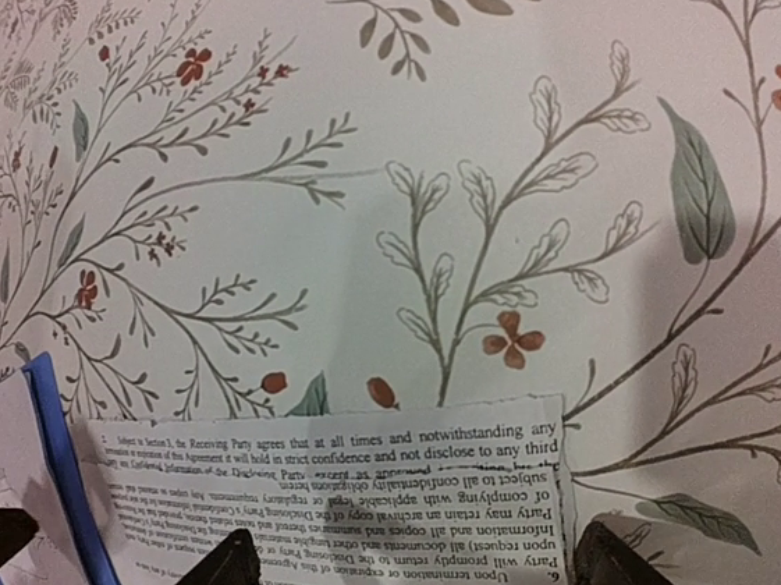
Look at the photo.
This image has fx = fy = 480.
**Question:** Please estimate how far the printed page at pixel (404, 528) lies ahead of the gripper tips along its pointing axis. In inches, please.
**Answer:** 0.6 inches.

